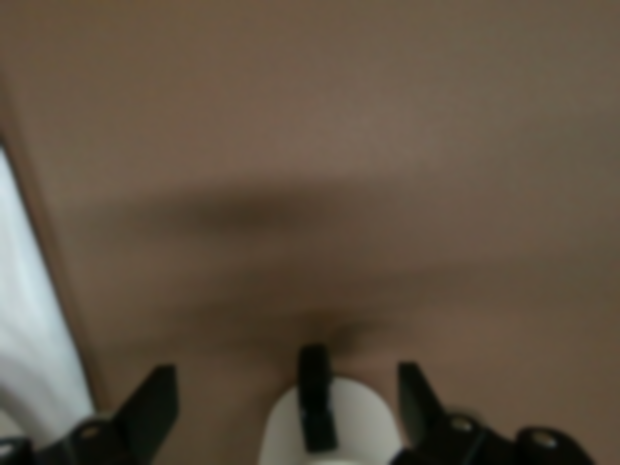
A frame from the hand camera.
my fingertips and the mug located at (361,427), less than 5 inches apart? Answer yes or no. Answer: Yes.
